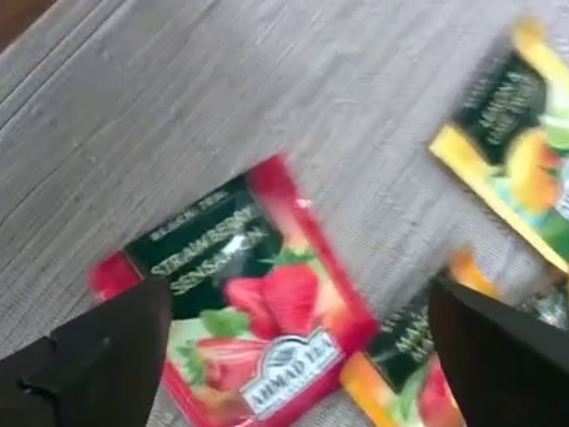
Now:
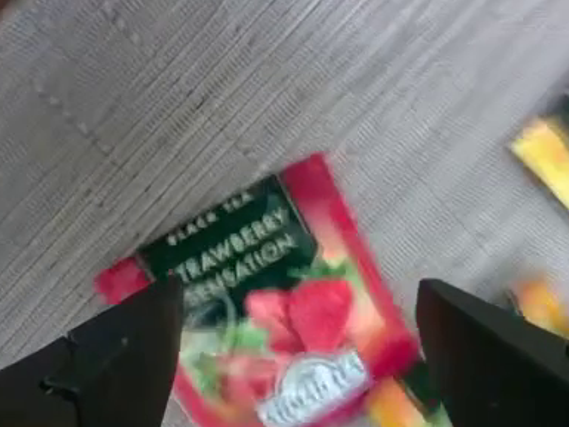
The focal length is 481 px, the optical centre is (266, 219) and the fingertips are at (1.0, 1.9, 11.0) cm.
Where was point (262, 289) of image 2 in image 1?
[238, 276]
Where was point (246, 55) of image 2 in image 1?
[211, 78]
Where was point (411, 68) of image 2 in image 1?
[344, 86]
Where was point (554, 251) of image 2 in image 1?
[475, 233]
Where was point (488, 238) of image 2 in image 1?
[422, 224]
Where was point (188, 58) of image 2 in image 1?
[164, 81]
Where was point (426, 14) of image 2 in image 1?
[349, 47]
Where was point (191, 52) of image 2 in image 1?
[166, 76]
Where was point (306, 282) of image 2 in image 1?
[277, 269]
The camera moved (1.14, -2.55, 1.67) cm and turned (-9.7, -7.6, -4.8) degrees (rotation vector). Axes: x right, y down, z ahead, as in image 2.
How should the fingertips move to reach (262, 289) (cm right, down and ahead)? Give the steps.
Match in image 1: (238, 276)
Lens distortion: small
With the camera's turn undone = (238, 276) rotated by (9.7, 7.6, 4.8) degrees = (301, 194)
Shift in y = 194 - 289 = -95 px
Pixels from centre = 194 - 219 = -25 px
Depth = (focal length * move down - pixels from centre * move ahead) / shift = (481 * (-2.55) - (-25) * 1.67) / (-95) = (-1226.55 - (-41.75)) / (-95) = -1184.8 / (-95) = 12.5 cm
Right of the camera = (x - centre x) * depth / focal length = (262 - 266) * 12.5 / 481 = -0.1 cm
Down from the camera = (y - centre y) * depth / focal length = (289 - 219) * 12.5 / 481 = 1.8 cm
Offset = (right, down, depth) - fingertips = (-0.1, 1.8, 12.5) - (1.0, 1.9, 11.0) = (-1.1, -0.1, 1.5) cm
Is that point where the fingertips would close? maybe
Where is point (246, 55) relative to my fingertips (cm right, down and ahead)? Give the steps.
Match in image 1: (211, 78)
Lens distortion: small
With the camera's turn undone = (211, 78) rotated by (9.7, 7.6, 4.8) degrees = (290, -17)
Shift in y = -17 - 55 = -72 px
Pixels from centre = -17 - 219 = -236 px
Depth = (focal length * move down - pixels from centre * move ahead) / shift = (481 * (-2.55) - (-236) * 1.67) / (-72) = (-1226.55 - (-394.12)) / (-72) = -832.43 / (-72) = 11.6 cm
Right of the camera = (x - centre x) * depth / focal length = (246 - 266) * 11.6 / 481 = -0.5 cm
Down from the camera = (y - centre y) * depth / focal length = (55 - 219) * 11.6 / 481 = -4.0 cm
Offset = (right, down, depth) - fingertips = (-0.5, -4.0, 11.6) - (1.0, 1.9, 11.0) = (-1.5, -5.9, 0.6) cm
Is that point where the fingertips would close? no
